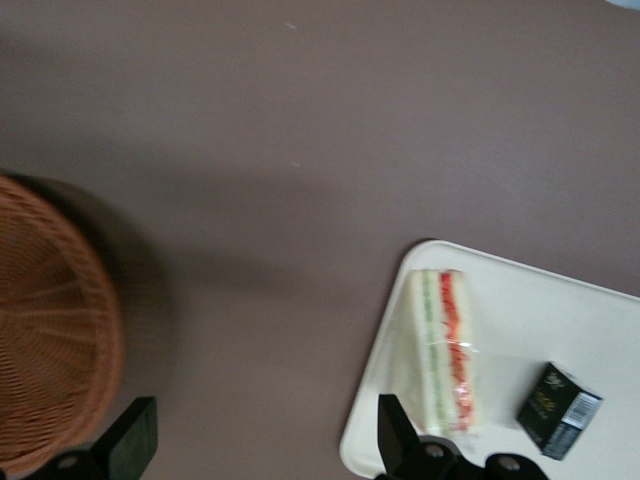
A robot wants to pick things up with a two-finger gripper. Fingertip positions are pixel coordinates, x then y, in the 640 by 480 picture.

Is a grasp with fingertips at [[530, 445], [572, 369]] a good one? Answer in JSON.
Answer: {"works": true}

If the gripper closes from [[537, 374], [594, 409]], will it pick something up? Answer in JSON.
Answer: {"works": true}

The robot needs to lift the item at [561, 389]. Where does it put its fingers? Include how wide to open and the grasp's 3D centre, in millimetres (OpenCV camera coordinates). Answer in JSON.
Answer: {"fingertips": [[529, 446], [579, 372]], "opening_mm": 87, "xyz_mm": [221, 158, 368]}

